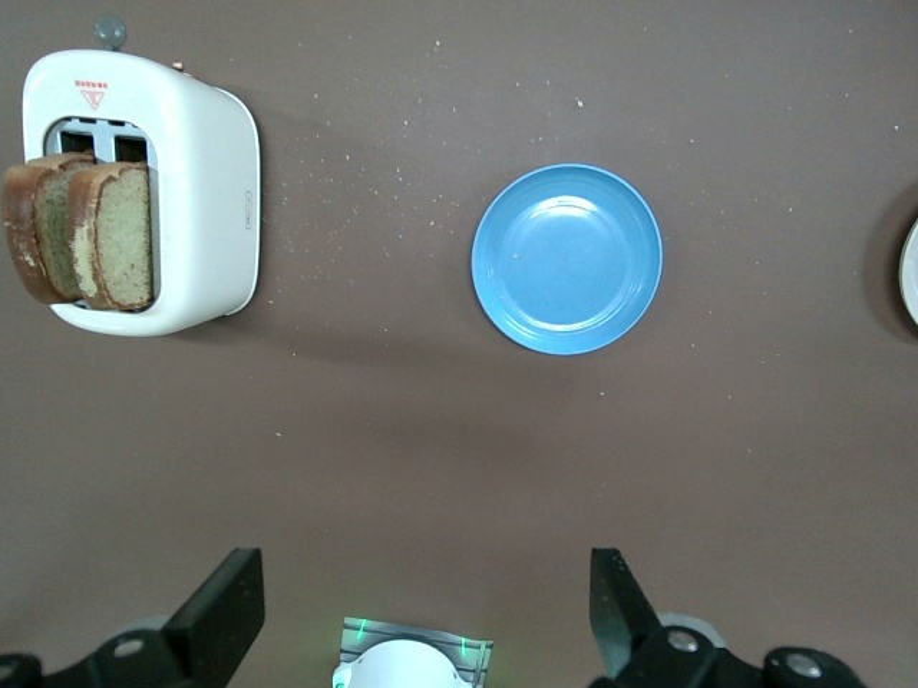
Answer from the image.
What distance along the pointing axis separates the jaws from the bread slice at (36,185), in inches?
8.8 in
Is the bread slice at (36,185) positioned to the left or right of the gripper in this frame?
left
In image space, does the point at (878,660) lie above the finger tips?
no
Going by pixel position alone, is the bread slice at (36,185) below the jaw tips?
no
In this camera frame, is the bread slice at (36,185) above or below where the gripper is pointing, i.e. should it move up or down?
up
